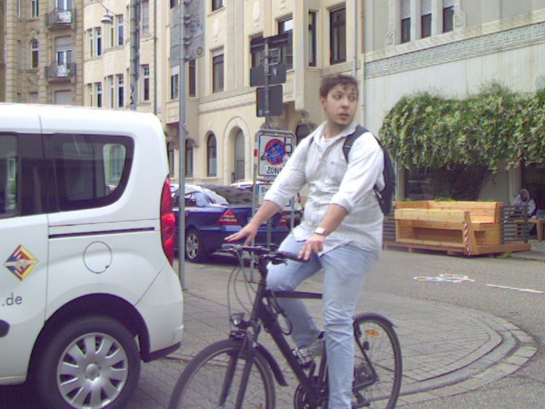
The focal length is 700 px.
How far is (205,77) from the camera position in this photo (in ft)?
106

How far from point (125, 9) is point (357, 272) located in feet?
11.9

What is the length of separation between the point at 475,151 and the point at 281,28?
34.3 ft

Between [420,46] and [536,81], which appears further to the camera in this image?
[420,46]

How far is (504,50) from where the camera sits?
741 inches

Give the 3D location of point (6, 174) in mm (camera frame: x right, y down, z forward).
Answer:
(-1492, -159, 3755)

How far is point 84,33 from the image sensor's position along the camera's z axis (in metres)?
44.6

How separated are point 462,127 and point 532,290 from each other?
30.8 ft

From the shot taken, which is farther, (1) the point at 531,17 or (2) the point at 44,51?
(2) the point at 44,51

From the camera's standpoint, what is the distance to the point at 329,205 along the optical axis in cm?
410

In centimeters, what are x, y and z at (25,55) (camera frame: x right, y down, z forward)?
(-1799, -1045, 4878)

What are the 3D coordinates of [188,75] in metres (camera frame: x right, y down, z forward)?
(-4.63, -6.76, 37.66)

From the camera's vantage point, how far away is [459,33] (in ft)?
65.5

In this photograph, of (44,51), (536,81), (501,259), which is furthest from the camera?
(44,51)

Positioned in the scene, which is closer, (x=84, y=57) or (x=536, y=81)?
(x=536, y=81)

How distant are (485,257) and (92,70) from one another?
116 ft

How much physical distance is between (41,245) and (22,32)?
49490mm

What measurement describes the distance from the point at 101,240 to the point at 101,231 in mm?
52

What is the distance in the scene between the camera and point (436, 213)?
1547 cm

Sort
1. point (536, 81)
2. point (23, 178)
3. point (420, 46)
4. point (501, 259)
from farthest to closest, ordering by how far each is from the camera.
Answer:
point (420, 46), point (536, 81), point (501, 259), point (23, 178)

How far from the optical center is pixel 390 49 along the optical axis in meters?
22.3

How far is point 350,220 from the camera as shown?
3.65 metres

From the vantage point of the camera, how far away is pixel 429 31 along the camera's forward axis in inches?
821
